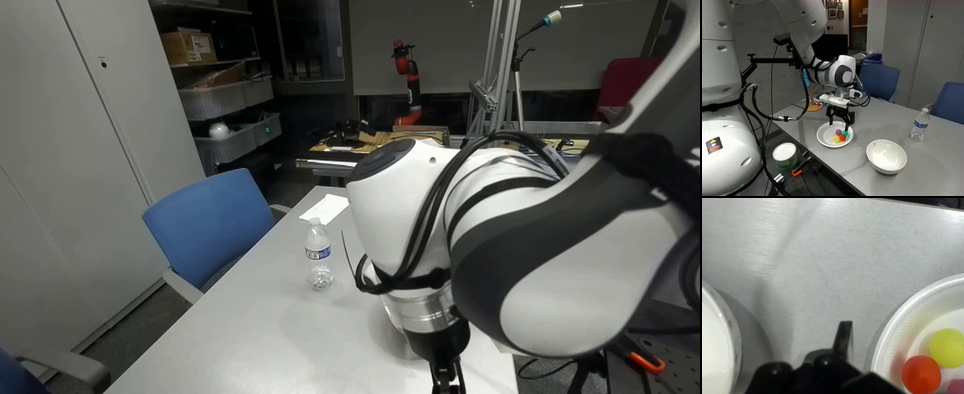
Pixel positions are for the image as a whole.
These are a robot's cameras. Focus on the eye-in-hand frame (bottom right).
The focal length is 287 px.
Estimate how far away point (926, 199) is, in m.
0.99
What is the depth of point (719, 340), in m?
0.30
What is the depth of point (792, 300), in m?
0.31
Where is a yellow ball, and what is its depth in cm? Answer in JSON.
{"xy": [950, 348], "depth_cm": 27.6}
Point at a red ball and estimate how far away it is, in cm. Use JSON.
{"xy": [921, 375], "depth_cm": 27.0}
